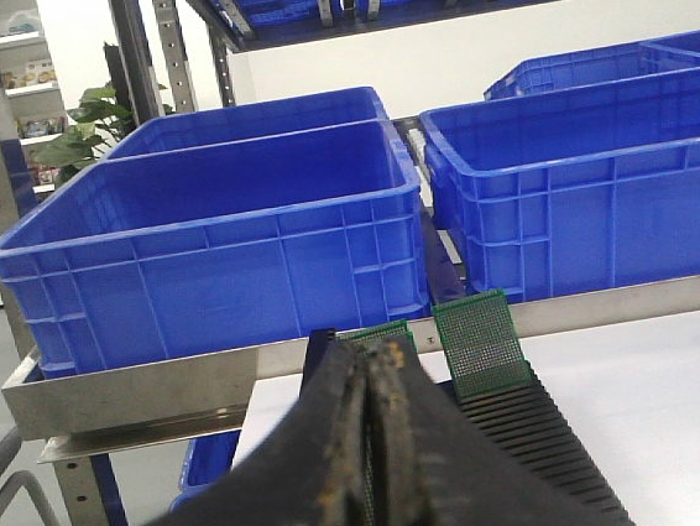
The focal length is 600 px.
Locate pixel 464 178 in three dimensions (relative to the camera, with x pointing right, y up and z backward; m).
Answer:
(0.113, 0.083, -0.591)

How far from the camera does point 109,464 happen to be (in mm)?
857

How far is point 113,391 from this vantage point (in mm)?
645

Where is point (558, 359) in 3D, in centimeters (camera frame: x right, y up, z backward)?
(19.8, -9.1, -57.6)

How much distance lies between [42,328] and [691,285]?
66.2 centimetres

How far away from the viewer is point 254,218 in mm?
579

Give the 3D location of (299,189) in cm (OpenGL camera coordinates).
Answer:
(-7.4, 10.7, -88.9)

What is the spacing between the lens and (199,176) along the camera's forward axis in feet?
2.873

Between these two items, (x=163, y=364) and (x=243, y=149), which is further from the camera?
(x=243, y=149)

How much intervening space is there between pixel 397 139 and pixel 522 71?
4.160 ft

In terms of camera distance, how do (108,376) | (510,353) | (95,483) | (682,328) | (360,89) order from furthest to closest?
(360,89)
(95,483)
(108,376)
(682,328)
(510,353)

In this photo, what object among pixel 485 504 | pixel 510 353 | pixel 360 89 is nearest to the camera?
pixel 485 504

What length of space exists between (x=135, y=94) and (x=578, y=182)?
3.286 ft

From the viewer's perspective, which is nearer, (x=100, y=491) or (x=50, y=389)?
(x=50, y=389)

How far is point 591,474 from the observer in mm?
366

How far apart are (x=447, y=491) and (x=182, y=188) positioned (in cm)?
86.4

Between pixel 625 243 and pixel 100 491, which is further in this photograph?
pixel 100 491

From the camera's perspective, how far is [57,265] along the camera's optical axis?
590mm

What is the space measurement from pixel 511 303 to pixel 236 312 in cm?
28.5

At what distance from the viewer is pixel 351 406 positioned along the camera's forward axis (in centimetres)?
10.0

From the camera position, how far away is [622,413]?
1.562ft

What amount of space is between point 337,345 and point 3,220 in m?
0.734

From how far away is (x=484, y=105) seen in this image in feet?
2.771
